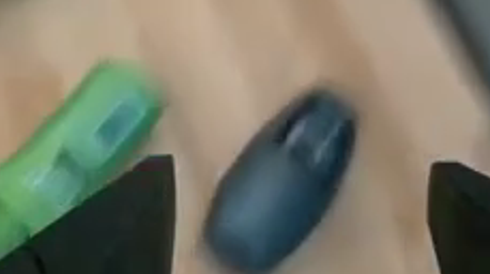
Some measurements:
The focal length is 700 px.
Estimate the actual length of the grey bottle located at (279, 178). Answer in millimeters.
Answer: 86 millimeters
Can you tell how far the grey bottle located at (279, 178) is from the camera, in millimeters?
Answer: 272 millimeters
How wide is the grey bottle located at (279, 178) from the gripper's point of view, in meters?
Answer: 0.041 meters
